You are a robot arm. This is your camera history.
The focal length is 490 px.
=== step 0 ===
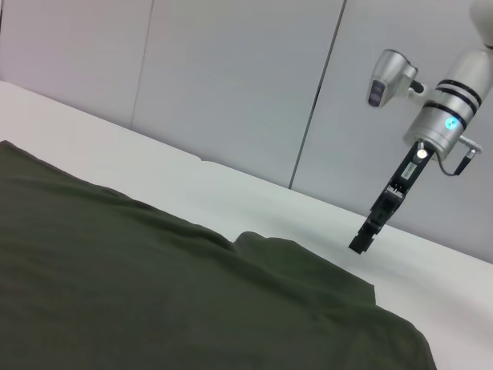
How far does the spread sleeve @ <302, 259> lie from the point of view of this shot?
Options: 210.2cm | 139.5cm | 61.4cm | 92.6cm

61.4cm

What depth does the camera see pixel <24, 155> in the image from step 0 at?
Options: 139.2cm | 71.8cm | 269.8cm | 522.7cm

71.8cm

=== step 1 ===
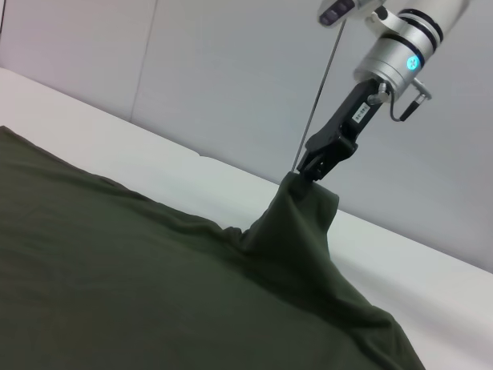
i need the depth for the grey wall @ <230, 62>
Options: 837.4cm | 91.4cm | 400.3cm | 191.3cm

91.4cm

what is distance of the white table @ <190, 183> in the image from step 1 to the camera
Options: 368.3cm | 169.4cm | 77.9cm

77.9cm

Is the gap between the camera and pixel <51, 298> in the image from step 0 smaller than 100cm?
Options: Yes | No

Yes

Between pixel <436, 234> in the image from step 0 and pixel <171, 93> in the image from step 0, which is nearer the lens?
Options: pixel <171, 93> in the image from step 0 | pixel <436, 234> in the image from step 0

pixel <436, 234> in the image from step 0

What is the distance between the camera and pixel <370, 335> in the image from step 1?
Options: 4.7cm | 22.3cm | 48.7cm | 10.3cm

48.7cm

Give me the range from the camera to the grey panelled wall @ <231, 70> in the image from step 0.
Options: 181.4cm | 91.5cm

91.5cm

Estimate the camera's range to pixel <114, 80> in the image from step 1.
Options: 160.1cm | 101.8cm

101.8cm

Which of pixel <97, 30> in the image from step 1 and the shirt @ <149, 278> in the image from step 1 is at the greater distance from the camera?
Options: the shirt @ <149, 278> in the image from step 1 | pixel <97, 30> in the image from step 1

pixel <97, 30> in the image from step 1

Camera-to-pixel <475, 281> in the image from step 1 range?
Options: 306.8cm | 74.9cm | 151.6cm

74.9cm

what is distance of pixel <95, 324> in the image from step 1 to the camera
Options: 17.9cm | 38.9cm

38.9cm

